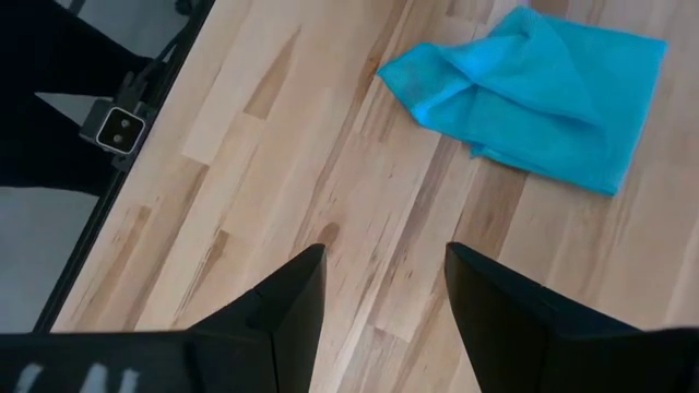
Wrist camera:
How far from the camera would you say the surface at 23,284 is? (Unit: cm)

129.2 cm

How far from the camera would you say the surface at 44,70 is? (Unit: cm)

59.1 cm

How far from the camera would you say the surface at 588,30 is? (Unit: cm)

32.3 cm

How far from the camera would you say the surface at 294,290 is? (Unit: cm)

7.3 cm

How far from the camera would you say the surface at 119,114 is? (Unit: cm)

37.2 cm

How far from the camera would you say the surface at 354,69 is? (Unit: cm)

37.7 cm

